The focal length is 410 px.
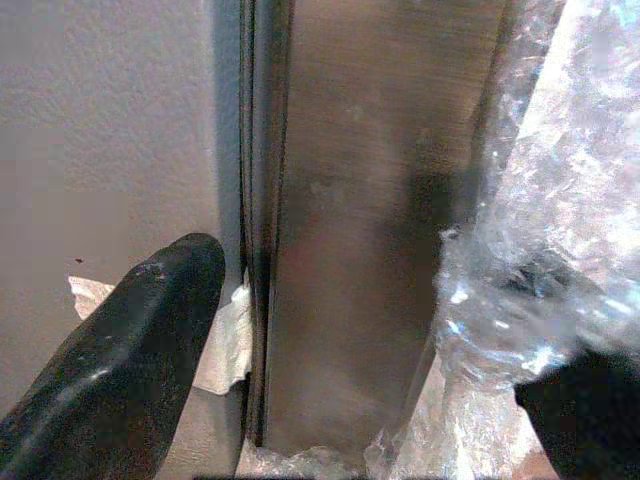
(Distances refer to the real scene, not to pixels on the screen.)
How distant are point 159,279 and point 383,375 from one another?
77 millimetres

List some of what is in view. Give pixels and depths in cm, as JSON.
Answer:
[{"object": "steel fridge door", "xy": [370, 230], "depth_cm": 9.7}]

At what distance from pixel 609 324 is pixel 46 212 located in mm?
127

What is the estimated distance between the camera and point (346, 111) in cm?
8.5

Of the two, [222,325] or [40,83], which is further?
[222,325]

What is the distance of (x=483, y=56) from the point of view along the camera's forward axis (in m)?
0.07

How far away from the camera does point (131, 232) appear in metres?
0.10

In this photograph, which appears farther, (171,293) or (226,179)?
(226,179)

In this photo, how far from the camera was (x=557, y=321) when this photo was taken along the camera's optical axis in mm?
69

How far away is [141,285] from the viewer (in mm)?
70

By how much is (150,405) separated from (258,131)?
0.197ft

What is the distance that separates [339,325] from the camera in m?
0.12

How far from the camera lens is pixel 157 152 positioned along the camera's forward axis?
0.09 m

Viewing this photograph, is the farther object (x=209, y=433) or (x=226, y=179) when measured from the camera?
(x=209, y=433)

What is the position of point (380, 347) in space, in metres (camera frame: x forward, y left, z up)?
(0.116, -0.017, -0.031)

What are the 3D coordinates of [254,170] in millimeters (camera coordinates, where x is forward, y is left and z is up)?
(98, 16, 16)

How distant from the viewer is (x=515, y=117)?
0.07 metres

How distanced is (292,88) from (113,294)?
54 millimetres
